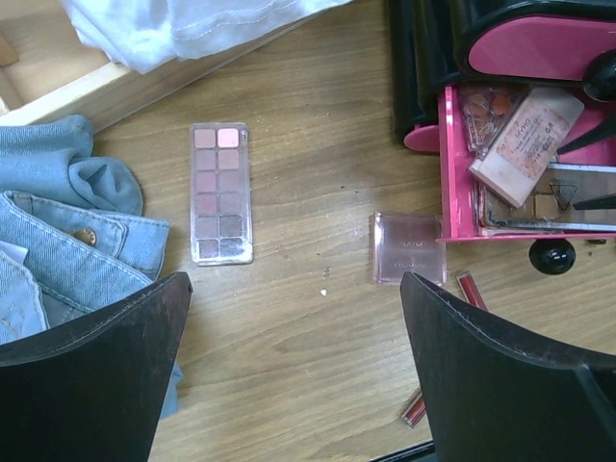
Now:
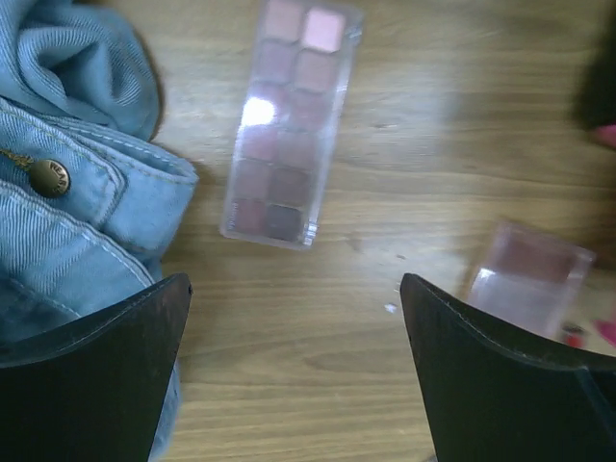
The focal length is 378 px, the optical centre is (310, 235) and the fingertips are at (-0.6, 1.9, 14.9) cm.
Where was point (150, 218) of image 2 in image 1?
[144, 249]
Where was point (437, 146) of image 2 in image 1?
[317, 181]
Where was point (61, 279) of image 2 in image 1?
[94, 293]
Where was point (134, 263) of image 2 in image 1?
[138, 273]
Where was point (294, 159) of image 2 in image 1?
[229, 208]
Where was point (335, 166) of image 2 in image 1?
[256, 208]
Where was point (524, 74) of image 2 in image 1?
[353, 130]
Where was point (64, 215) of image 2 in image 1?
[94, 250]
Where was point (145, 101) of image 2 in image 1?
[134, 194]
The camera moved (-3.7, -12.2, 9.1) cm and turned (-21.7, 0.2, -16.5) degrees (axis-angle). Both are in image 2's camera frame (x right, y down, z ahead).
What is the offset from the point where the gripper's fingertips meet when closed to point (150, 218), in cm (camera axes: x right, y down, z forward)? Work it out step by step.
Same point in image 1: (144, 249)
Lens distortion: small
With the camera's turn undone = (144, 249) rotated by (21.7, -0.2, 16.5) degrees = (153, 48)
Disparity in y = 48 - 218 = -170 px
Pixels from centre = 48 - 235 = -187 px
Depth = (focal length · move down - pixels from centre · move ahead) / disparity = (378 · (-12.2) - (-187) · 9.1) / (-170) = (-4611.6 - (-1701.7)) / (-170) = -2909.9 / (-170) = 17.1 cm
Right of the camera = (x - centre x) · depth / focal length = (150 - 310) · 17.1 / 378 = -7.2 cm
Down from the camera = (y - centre y) · depth / focal length = (218 - 235) · 17.1 / 378 = -0.8 cm
From the fingertips = (right, down, depth) - fingertips = (-7.2, -0.8, 17.1) - (-0.6, 1.9, 14.9) = (-6.6, -2.7, 2.2) cm
Would closing now pinch that exact spot? no
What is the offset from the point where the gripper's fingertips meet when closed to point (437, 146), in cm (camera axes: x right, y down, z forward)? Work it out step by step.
Same point in image 1: (317, 181)
Lens distortion: small
With the camera's turn undone = (317, 181) rotated by (21.7, -0.2, 16.5) degrees = (356, 26)
Disparity in y = 26 - 146 = -120 px
Pixels from centre = 26 - 235 = -209 px
Depth = (focal length · move down - pixels from centre · move ahead) / disparity = (378 · (-12.2) - (-209) · 9.1) / (-120) = (-4611.6 - (-1901.9)) / (-120) = -2709.7 / (-120) = 22.6 cm
Right of the camera = (x - centre x) · depth / focal length = (437 - 310) · 22.6 / 378 = 7.6 cm
Down from the camera = (y - centre y) · depth / focal length = (146 - 235) · 22.6 / 378 = -5.3 cm
From the fingertips = (right, down, depth) - fingertips = (7.6, -5.3, 22.6) - (-0.6, 1.9, 14.9) = (8.2, -7.2, 7.7) cm
Would closing now pinch that exact spot? no
